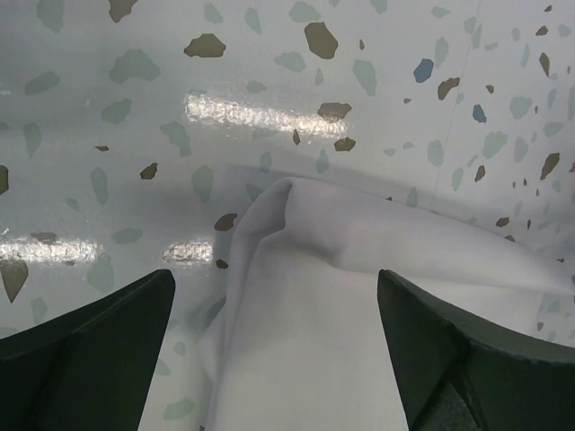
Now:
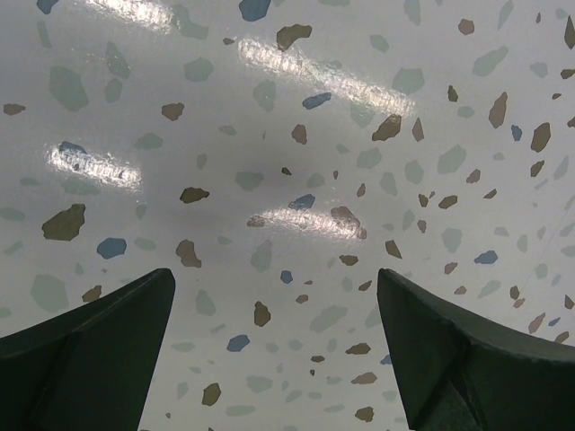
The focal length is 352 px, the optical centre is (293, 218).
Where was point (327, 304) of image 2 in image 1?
out of view
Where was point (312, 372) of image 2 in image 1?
out of view
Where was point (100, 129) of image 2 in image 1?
out of view
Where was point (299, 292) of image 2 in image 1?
out of view
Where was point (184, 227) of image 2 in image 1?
out of view
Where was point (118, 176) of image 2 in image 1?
out of view
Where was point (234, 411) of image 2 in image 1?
out of view
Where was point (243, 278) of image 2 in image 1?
out of view
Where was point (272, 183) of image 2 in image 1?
out of view
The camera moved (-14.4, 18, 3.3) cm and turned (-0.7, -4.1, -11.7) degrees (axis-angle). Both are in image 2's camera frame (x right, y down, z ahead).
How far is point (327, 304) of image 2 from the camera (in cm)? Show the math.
Match in image 1: out of view, so can't triangulate
Estimated depth ~ 23.6 cm
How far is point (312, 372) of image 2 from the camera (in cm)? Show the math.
Match in image 1: out of view, so can't triangulate
Estimated depth ~ 25.4 cm
